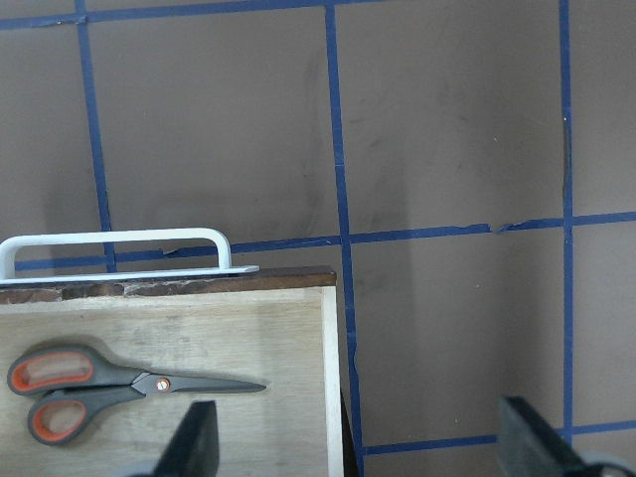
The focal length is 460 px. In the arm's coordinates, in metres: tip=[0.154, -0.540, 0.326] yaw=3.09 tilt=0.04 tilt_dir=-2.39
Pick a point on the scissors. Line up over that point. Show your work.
Scissors: pixel (82, 383)
Going straight down, the gripper lands at: (332, 306)
Offset right in the image ≈ -0.194 m
Offset up in the image ≈ -0.064 m
Image right, in the arm's axes = (cos(yaw), sin(yaw)) = (cos(3.09), sin(3.09)) = (-0.999, 0.052)
Image up, in the arm's axes = (-sin(yaw), cos(yaw)) = (-0.052, -0.999)
Move = offset right × image right + offset up × image up = -0.194 × (-0.999, 0.052) + (-0.064) × (-0.052, -0.999) = (0.197, 0.054) m
Target = tip + move = (0.154, -0.540) + (0.197, 0.054) = (0.351, -0.486) m
Length of the move = √(0.197² + 0.054²) = 0.204 m
Lined up before moving (within 0.02 m)? 0.204 ≥ 0.02, so no
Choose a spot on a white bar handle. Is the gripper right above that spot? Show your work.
White bar handle: pixel (10, 247)
Going straight down, the gripper lands at: (332, 306)
Offset right in the image ≈ -0.227 m
Offset up in the image ≈ 0.045 m
Image right, in the arm's axes = (cos(yaw), sin(yaw)) = (cos(3.09), sin(3.09)) = (-0.999, 0.052)
Image up, in the arm's axes = (-sin(yaw), cos(yaw)) = (-0.052, -0.999)
Move = offset right × image right + offset up × image up = -0.227 × (-0.999, 0.052) + 0.045 × (-0.052, -0.999) = (0.224, -0.057) m
Target = tip + move = (0.154, -0.540) + (0.224, -0.057) = (0.378, -0.597) m
Length of the move = √(0.224² + (-0.057)²) = 0.231 m
Lined up (within 0.02 m)? 0.231 ≥ 0.02, so no
